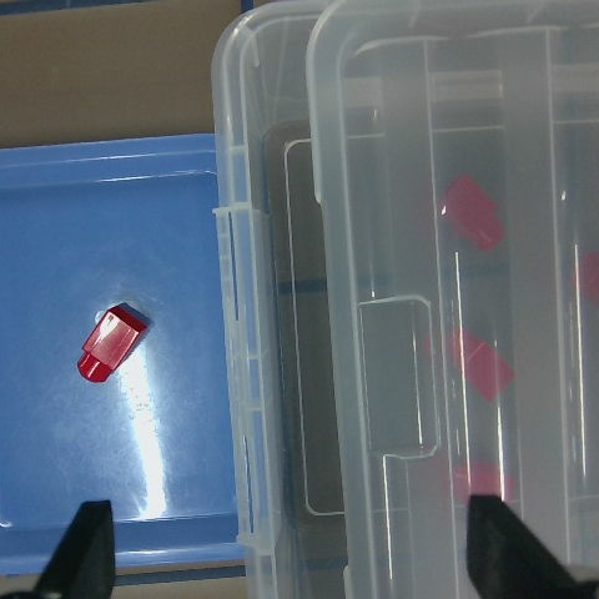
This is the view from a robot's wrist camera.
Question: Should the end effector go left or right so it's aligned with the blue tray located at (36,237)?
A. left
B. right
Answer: A

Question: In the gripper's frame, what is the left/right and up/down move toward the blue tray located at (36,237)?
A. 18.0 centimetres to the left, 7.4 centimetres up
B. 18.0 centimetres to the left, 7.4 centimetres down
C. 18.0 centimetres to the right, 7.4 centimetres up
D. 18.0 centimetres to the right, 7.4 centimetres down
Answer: A

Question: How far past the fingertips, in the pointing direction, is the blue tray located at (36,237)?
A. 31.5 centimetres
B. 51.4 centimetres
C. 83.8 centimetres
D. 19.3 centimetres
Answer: A

